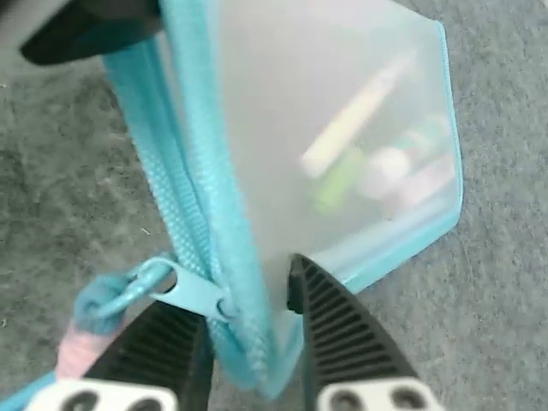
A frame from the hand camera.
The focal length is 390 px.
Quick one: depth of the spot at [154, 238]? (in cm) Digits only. 17.6
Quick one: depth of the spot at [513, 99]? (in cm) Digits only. 30.7
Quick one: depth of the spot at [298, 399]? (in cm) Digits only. 19.3
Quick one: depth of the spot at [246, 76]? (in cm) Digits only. 16.8
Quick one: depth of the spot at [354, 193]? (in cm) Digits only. 20.3
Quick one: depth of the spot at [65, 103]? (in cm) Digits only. 16.9
